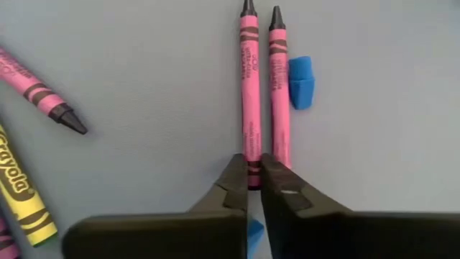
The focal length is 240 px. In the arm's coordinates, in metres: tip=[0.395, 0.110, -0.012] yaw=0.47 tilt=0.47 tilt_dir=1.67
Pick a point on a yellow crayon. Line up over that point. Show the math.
Yellow crayon: pixel (21, 195)
Where the gripper would land: (252, 168)
Gap right in the image ≈ -0.085 m
Gap up in the image ≈ -0.006 m
Image right, in the arm's axes = (cos(yaw), sin(yaw)) = (cos(0.47), sin(0.47)) = (0.892, 0.453)
Image up, in the arm's axes = (-sin(yaw), cos(yaw)) = (-0.453, 0.892)
Move = gap right · image right + gap up · image up = -0.085 · (0.892, 0.453) + (-0.006) · (-0.453, 0.892) = (-0.073, -0.044) m
Goal = tip + move = (0.395, 0.110) + (-0.073, -0.044) = (0.322, 0.066) m
Distance to move = √((-0.073)² + (-0.044)²) = 0.085 m
Already lined up (within 0.02 m)? 0.085 ≥ 0.02, so no
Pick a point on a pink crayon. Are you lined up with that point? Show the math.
Pink crayon: pixel (16, 75)
Where the gripper would land: (252, 168)
Gap right in the image ≈ -0.086 m
Gap up in the image ≈ 0.034 m
Image right, in the arm's axes = (cos(yaw), sin(yaw)) = (cos(0.47), sin(0.47)) = (0.892, 0.453)
Image up, in the arm's axes = (-sin(yaw), cos(yaw)) = (-0.453, 0.892)
Move = gap right · image right + gap up · image up = -0.086 · (0.892, 0.453) + 0.034 · (-0.453, 0.892) = (-0.092, -0.009) m
Goal = tip + move = (0.395, 0.110) + (-0.092, -0.009) = (0.303, 0.101) m
Distance to move = √((-0.092)² + (-0.009)²) = 0.092 m
Lined up (within 0.02 m)? 0.092 ≥ 0.02, so no
